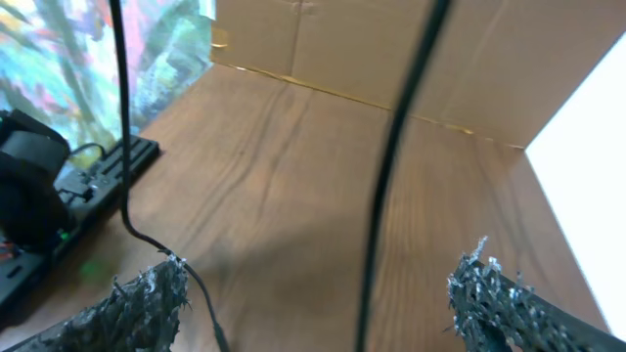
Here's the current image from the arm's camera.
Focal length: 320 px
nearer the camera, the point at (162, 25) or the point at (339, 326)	The point at (339, 326).
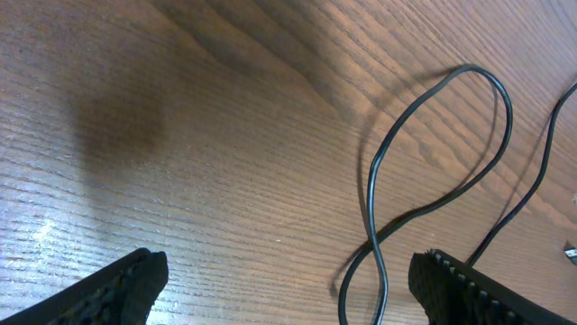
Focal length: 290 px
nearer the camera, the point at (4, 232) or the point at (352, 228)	The point at (4, 232).
